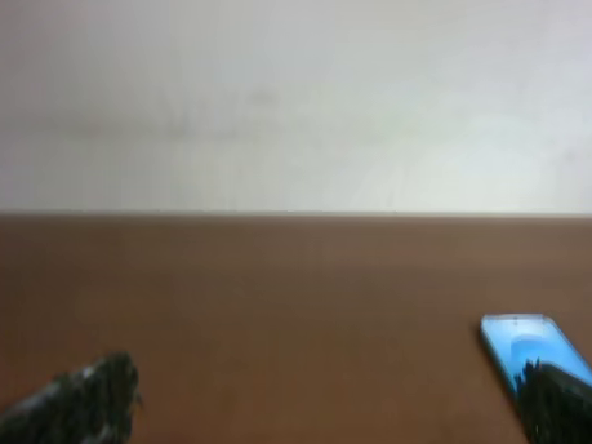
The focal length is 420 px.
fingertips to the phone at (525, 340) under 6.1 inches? No
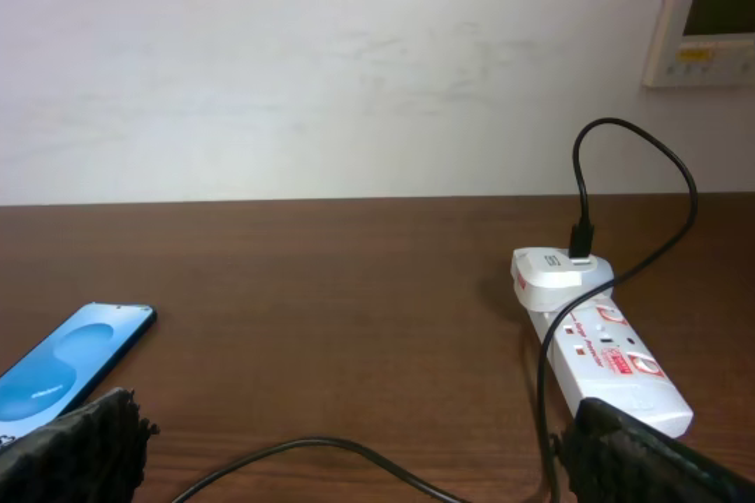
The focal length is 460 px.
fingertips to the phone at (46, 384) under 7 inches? No
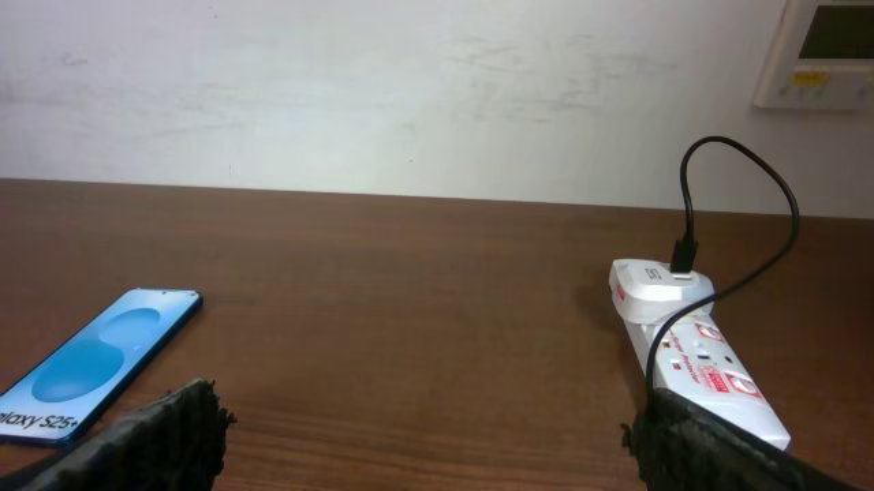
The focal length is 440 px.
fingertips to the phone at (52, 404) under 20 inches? Yes
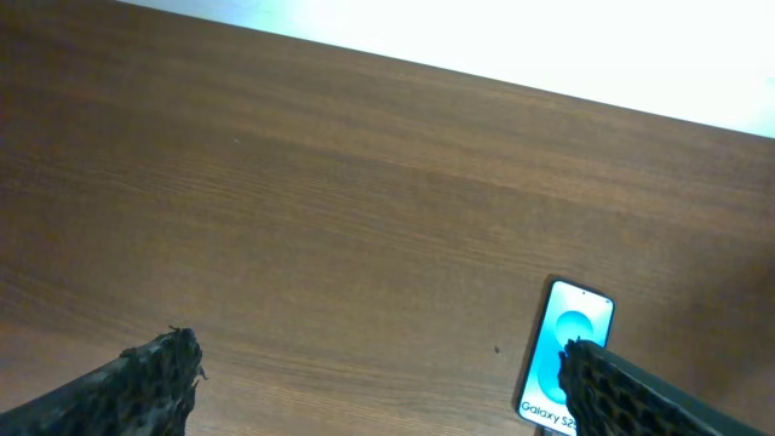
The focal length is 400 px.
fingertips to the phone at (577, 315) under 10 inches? No
